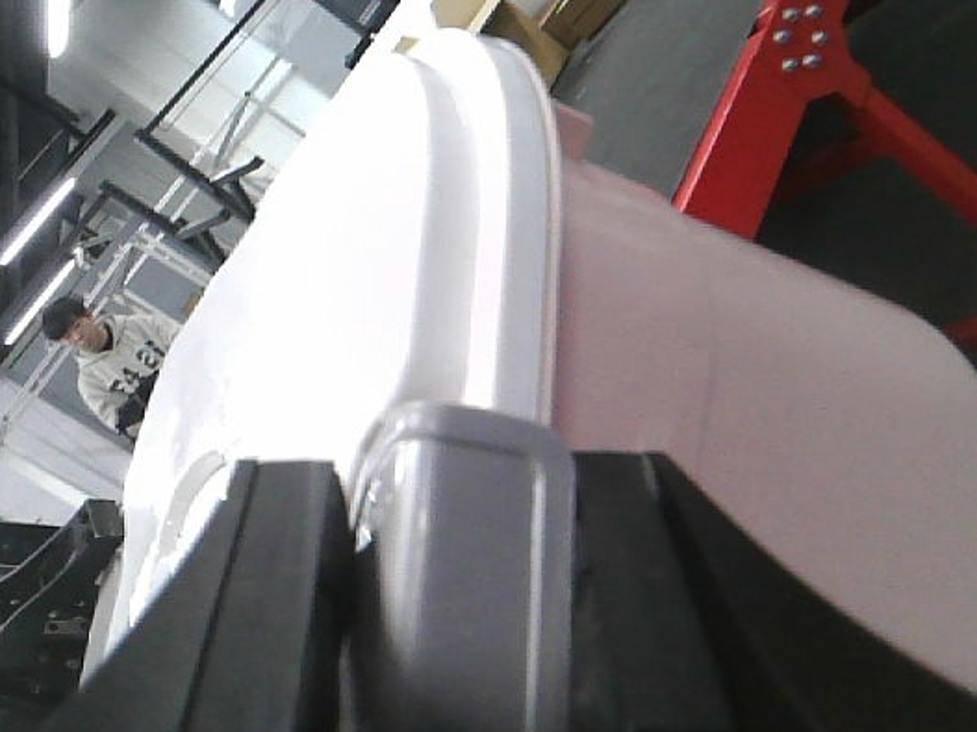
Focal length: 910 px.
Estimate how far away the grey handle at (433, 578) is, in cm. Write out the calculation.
Physical span: about 2.2 cm
Endpoints: (356, 576), (569, 582)
Span in the image = sqrt((569 - 356)^2 + (582 - 576)^2) = 213 px
Depth = focal length * physical span / span in the image = 910 * 2.2 / 213 = 9.4 cm
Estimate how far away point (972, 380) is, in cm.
18.9
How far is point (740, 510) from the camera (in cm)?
13.8
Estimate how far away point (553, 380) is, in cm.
12.9
